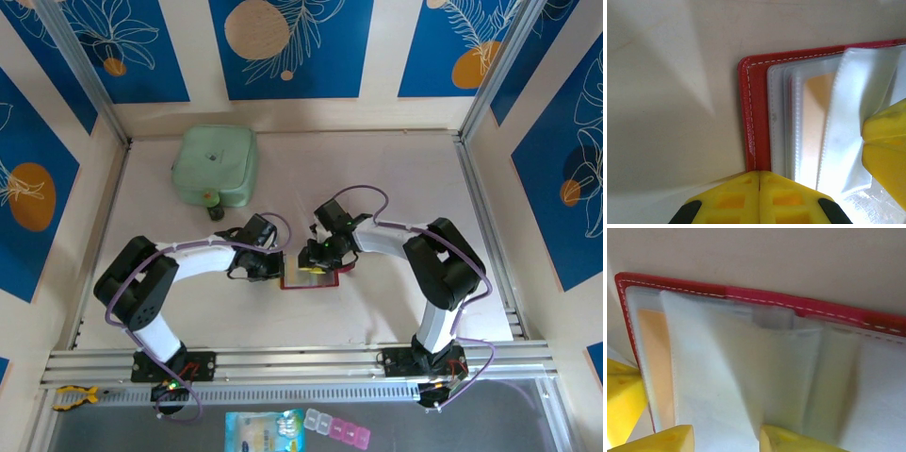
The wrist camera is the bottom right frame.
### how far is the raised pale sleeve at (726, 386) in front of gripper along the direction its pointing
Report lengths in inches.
0.4 inches

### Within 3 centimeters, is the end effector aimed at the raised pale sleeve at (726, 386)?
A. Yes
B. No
A. Yes

